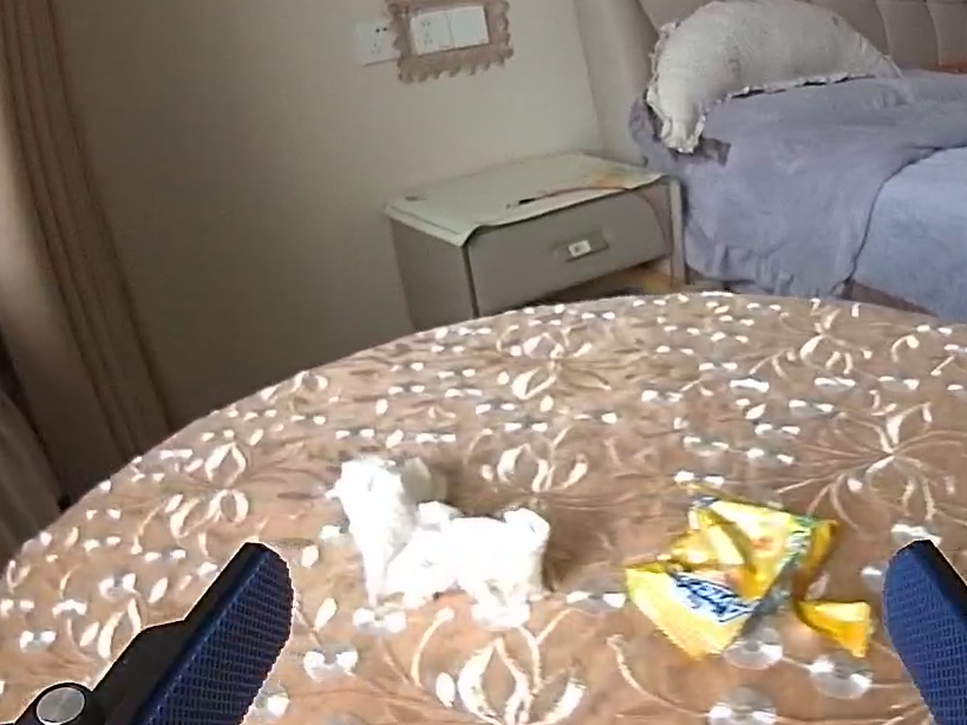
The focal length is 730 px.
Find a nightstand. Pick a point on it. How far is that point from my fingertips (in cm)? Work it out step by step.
Where the fingertips would meet: at (581, 544), depth ≈ 13.1 cm
Nightstand: at (569, 223), depth ≈ 129.8 cm
Ahead = object depth − fingertip depth = 129.8 − 13.1 = 116.7 cm
Right of the fingertips ≈ -2.4 cm
Down from the fingertips ≈ -27.1 cm
Distance = √(ahead² + right² + down²) = √(116.7² + (-2.4)² + (-27.1)²) = 119.8 cm
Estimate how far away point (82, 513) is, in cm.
38.6
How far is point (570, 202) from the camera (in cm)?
129.0
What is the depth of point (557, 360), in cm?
52.7
